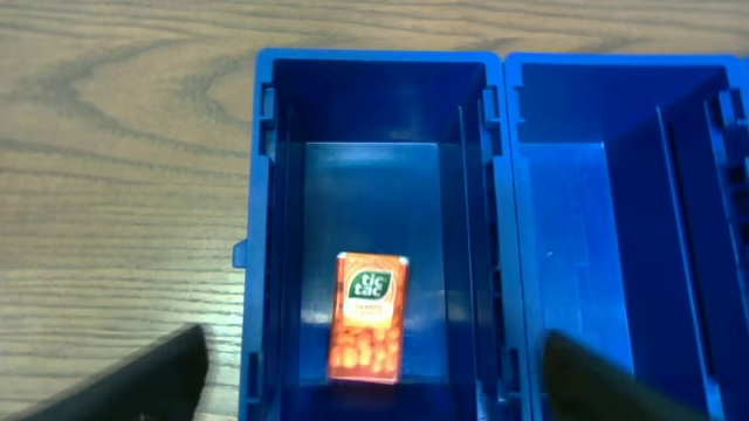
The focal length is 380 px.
Query: how far is the hand from the orange box @ <378, 299> at the finger tips
(Unit: millimetres) Number only.
Result: 79
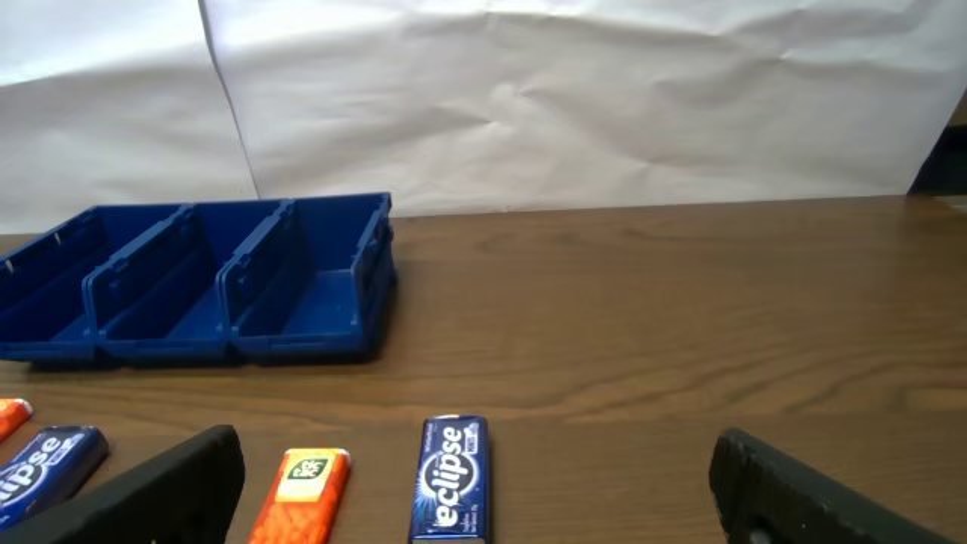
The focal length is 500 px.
Query: how far is the hand from the orange-wrapped candy @ <299, 506> at the finger tips
(Unit: millimetres) Number only.
Result: 205
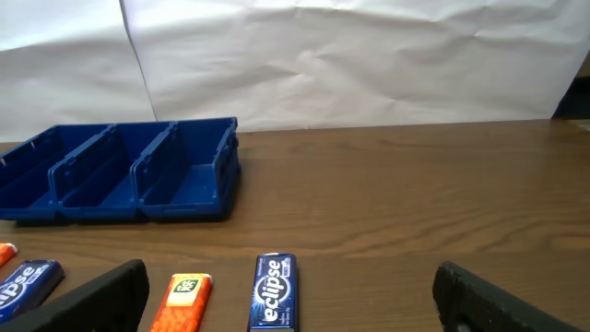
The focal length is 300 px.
Query: how far is the hand from the orange candy @ <179, 314> at the finger tips
(Unit: millimetres) Number only.
Result: 203
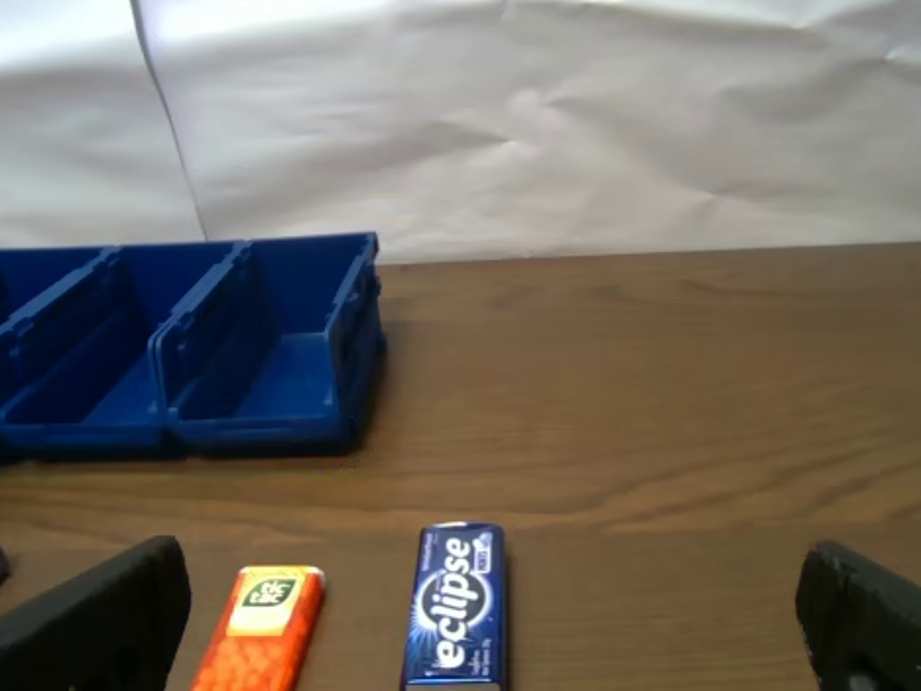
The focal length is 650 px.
Query: how far is the hand from the dark blue candy pack @ <455, 640> at the finger tips
(Unit: millimetres) Number only.
Result: 166
